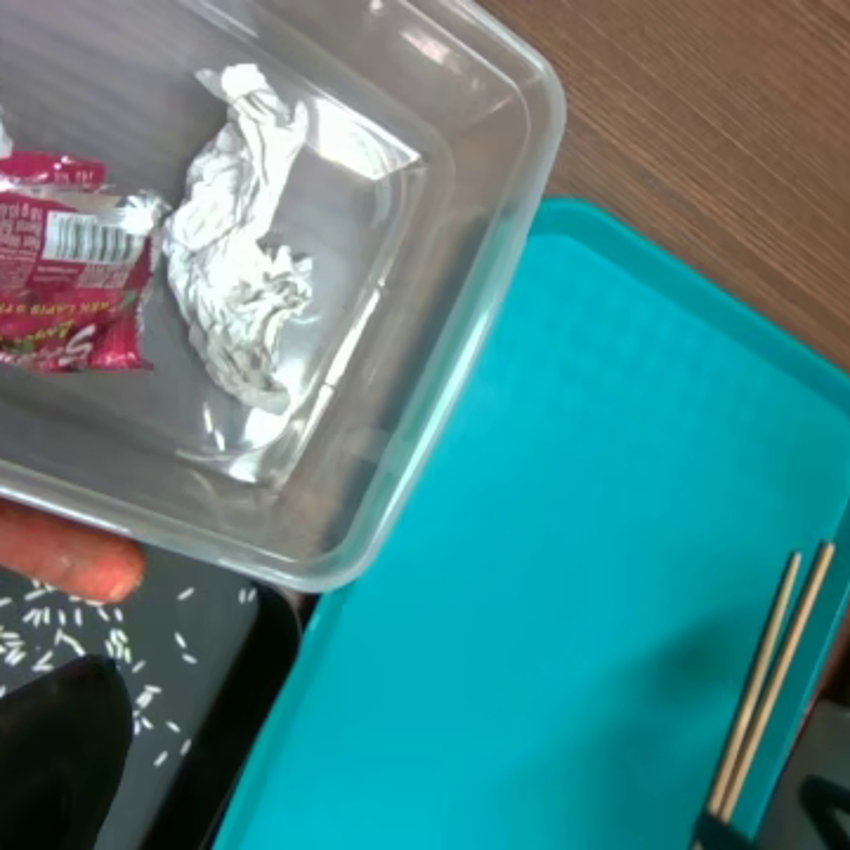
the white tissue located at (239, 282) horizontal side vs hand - Left
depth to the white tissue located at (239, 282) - 28.3 cm
